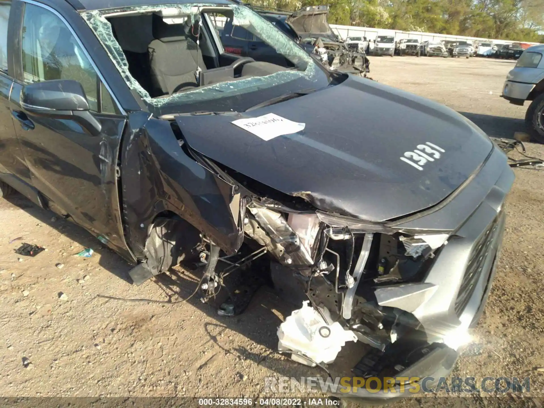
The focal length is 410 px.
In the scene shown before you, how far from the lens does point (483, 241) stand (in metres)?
1.99

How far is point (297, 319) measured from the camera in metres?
1.98

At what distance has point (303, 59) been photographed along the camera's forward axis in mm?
3297

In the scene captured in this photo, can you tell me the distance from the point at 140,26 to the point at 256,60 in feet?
3.20

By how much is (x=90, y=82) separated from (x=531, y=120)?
6205 mm

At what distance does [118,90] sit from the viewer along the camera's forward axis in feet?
7.33

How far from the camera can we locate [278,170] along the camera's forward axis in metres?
1.82

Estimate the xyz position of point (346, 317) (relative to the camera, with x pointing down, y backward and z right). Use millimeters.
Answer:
(519, -1863, 340)

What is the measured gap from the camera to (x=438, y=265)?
1748 mm

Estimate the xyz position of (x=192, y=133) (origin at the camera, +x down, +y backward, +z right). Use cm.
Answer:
(-35, -202, -40)

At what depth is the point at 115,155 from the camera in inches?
87.4

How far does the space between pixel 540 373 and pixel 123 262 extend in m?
2.81

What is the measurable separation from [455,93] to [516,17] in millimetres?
52181

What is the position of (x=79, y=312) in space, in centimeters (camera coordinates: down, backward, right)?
(71, -266, -126)

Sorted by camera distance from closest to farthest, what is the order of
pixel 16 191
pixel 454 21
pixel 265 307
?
1. pixel 265 307
2. pixel 16 191
3. pixel 454 21

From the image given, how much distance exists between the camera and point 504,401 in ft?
6.62

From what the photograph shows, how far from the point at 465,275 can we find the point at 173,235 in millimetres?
1632

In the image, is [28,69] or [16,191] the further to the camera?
[16,191]

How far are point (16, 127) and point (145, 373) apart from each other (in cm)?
200

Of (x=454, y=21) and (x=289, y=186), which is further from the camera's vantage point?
(x=454, y=21)

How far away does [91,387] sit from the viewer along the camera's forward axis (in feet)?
7.00

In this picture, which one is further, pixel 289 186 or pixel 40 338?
pixel 40 338

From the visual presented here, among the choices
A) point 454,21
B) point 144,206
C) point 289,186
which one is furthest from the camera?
point 454,21
